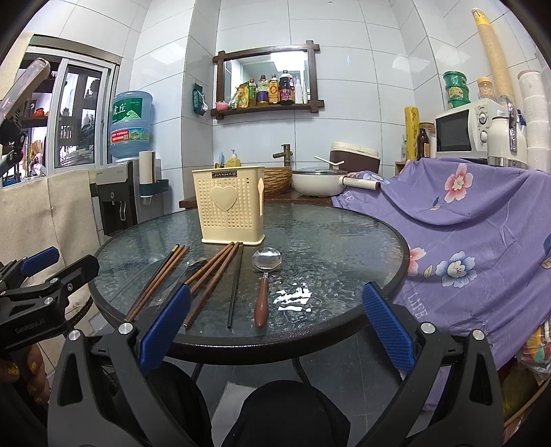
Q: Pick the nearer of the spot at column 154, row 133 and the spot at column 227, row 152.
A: spot at column 154, row 133
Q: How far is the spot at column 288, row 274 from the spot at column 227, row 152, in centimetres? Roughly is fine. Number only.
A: 130
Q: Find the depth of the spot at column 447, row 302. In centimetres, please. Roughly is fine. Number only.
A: 43
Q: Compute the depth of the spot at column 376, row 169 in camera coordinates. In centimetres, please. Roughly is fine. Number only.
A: 109
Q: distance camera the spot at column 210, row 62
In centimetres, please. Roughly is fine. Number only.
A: 118
